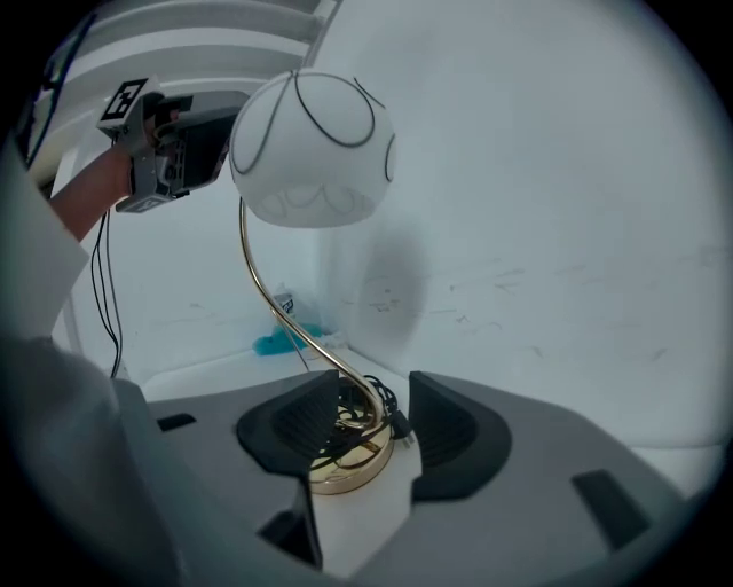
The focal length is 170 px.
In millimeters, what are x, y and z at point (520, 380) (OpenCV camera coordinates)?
(169, 100, 143)

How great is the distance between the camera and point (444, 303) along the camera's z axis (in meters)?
0.213

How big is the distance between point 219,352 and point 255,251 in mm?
348

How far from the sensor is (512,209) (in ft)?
0.420

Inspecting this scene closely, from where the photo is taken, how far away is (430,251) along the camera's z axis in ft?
0.709

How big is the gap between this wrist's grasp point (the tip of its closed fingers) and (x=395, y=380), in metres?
0.210

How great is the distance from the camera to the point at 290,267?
1.825ft

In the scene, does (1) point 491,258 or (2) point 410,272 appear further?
(2) point 410,272

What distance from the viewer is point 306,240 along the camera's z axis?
0.560m

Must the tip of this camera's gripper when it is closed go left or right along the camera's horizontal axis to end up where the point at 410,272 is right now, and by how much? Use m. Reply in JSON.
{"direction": "right", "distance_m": 0.068}

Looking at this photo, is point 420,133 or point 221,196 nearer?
point 420,133

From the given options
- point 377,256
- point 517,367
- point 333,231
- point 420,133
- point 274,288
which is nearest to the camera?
point 517,367

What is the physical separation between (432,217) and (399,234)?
6.1 cm

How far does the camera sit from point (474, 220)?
0.161 metres

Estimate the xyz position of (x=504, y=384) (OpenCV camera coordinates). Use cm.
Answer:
(16.0, 11.1, 15.8)

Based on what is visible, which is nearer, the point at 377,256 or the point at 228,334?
the point at 377,256

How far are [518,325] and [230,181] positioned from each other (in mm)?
787

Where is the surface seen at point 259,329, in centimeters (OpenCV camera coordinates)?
(-36.4, 13.0, 51.2)

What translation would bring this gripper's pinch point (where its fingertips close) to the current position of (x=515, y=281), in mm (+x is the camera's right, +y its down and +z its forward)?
(152, -62, 34)

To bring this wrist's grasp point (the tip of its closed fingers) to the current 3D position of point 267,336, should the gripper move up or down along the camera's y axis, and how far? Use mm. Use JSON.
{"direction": "down", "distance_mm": 91}

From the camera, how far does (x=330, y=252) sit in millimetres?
441

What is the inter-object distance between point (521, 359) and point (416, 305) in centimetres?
15.3

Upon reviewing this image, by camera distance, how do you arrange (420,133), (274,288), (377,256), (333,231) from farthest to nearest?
(274,288), (333,231), (377,256), (420,133)

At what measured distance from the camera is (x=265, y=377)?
1.062 feet

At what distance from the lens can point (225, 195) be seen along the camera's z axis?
424 millimetres

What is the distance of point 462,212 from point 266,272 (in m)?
0.563

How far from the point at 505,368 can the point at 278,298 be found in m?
0.583
